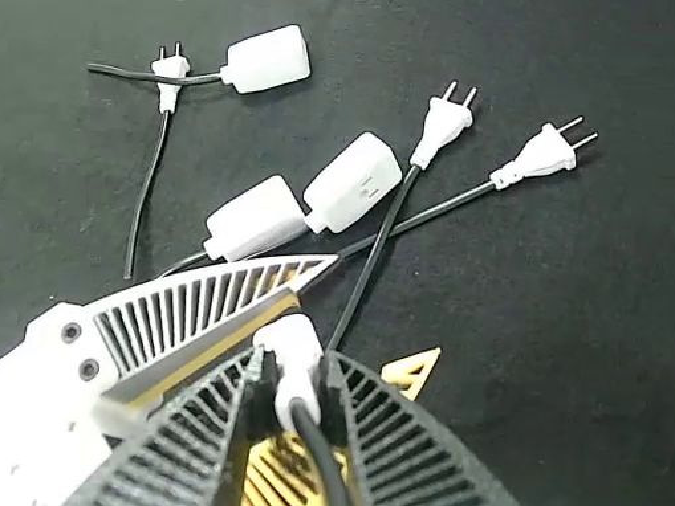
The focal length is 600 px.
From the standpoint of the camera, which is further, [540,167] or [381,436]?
[540,167]

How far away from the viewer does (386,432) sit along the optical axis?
0.100 meters

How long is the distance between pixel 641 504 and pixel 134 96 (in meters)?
0.357

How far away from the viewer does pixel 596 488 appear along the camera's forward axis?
0.233 metres

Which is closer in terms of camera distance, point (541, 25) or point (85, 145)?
point (541, 25)

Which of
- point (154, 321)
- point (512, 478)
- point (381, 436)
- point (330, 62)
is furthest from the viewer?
point (330, 62)

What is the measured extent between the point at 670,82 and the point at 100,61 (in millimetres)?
350

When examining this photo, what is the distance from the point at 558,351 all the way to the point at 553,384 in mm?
14

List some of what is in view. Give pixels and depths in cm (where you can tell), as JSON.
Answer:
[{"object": "small plug", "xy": [169, 65], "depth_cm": 38.4}, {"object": "white plug", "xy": [289, 343]}]

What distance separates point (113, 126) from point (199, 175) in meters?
0.083

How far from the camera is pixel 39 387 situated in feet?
0.504

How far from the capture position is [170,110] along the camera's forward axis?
0.376 meters

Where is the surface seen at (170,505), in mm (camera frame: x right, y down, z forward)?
(-23, 35, 83)

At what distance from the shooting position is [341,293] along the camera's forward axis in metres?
0.293

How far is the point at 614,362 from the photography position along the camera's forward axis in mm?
249

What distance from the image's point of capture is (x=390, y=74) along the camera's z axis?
340mm

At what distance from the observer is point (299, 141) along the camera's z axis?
0.341 meters

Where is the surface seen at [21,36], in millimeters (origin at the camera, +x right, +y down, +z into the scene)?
(-239, -164, 458)
